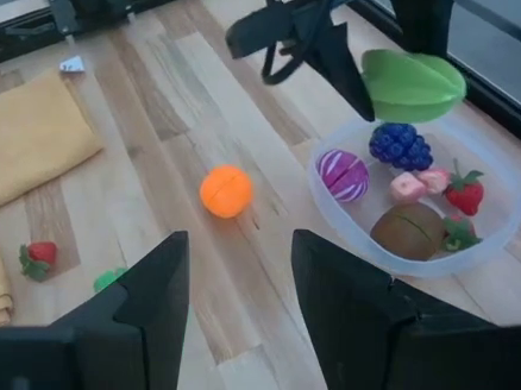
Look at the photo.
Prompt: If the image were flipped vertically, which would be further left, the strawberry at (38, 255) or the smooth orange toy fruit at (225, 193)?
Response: the strawberry

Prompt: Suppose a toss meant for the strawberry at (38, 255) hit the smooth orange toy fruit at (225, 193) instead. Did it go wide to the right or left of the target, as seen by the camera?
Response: right

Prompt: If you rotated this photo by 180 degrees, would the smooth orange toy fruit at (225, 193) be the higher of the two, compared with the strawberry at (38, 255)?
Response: no

